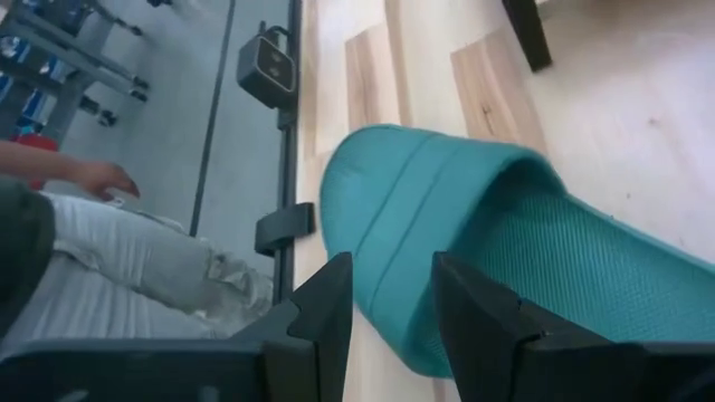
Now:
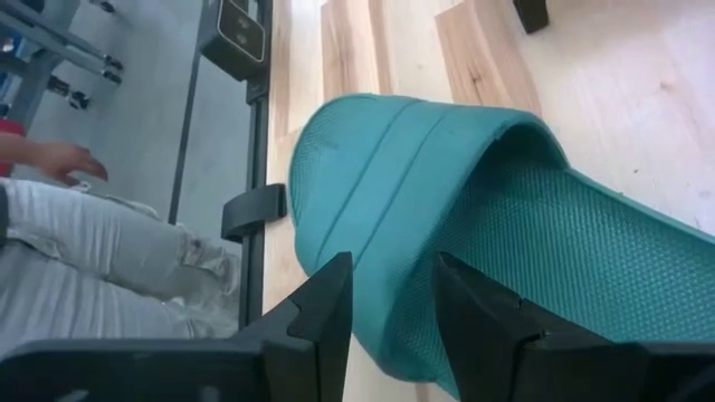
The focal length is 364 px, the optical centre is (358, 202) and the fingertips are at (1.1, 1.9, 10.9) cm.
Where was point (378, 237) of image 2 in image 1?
[402, 251]
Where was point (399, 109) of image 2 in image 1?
[420, 141]
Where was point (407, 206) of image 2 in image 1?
[427, 225]
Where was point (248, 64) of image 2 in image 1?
[279, 93]
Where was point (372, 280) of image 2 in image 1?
[397, 289]
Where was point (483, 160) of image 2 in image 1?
[491, 187]
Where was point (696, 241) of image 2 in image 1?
[677, 260]
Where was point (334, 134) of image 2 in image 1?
[362, 160]
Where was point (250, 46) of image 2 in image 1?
[282, 78]
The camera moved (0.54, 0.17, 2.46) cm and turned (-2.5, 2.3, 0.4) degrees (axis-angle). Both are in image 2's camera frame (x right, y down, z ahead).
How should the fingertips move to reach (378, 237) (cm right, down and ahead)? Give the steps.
Same point in image 1: (402, 251)
Lens distortion: small
Corrected for the turn = (402, 251) rotated by (2.5, -2.3, -0.4) degrees = (387, 234)
Parallax in x = 387 - 378 = 9 px, too small to triangulate
Depth by eye ≈ 12.5 cm
Right of the camera = (x - centre x) * depth / focal length = (378 - 358) * 12.5 / 364 = 0.7 cm
Down from the camera = (y - centre y) * depth / focal length = (237 - 202) * 12.5 / 364 = 1.2 cm
From the fingertips = (right, down, depth) - fingertips = (0.7, 1.2, 12.5) - (1.1, 1.9, 10.9) = (-0.4, -0.7, 1.6) cm
If I closed now, would that point be between the fingertips? no
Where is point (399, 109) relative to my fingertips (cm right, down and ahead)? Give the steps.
Same point in image 1: (420, 141)
Lens distortion: small
Corrected for the turn = (420, 141) rotated by (2.5, -2.3, -0.4) degrees = (405, 125)
Parallax in y = 125 - 109 = 16 px
Pixels from centre = 125 - 202 = -77 px
Depth = (focal length * move down - pixels from centre * move ahead) / parallax = (364 * 0.17 - (-77) * 2.46) / 16 = (61.88 - (-189.42)) / 16 = 251.3 / 16 = 15.7 cm
Right of the camera = (x - centre x) * depth / focal length = (399 - 358) * 15.7 / 364 = 1.8 cm
Down from the camera = (y - centre y) * depth / focal length = (109 - 202) * 15.7 / 364 = -4.0 cm
From the fingertips = (right, down, depth) - fingertips = (1.8, -4.0, 15.7) - (1.1, 1.9, 10.9) = (0.7, -5.9, 4.8) cm
If I closed now, would that point be between the fingertips? no
